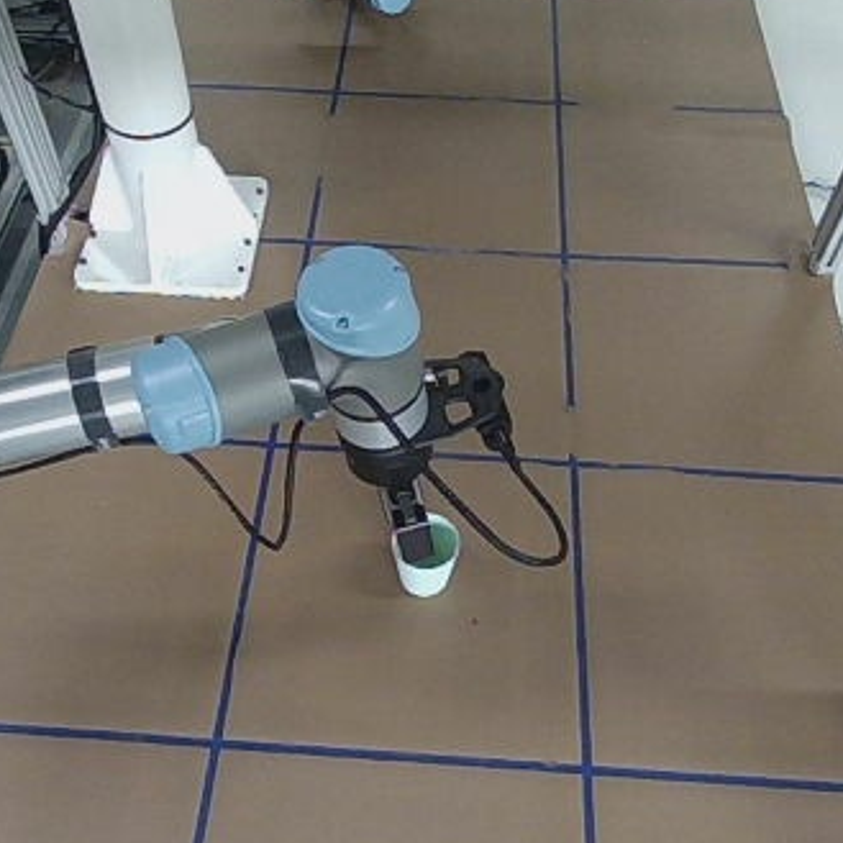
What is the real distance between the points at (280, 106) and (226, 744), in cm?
116.8
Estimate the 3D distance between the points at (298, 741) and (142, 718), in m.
0.175
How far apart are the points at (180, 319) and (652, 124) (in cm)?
90.3
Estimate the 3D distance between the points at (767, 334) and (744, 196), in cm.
31.6
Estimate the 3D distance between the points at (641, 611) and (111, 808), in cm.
63.0
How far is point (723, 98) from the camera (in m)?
1.706
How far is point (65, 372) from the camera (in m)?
0.727
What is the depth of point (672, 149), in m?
1.627
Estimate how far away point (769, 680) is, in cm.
106.7
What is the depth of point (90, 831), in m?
0.972
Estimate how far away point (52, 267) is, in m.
1.447
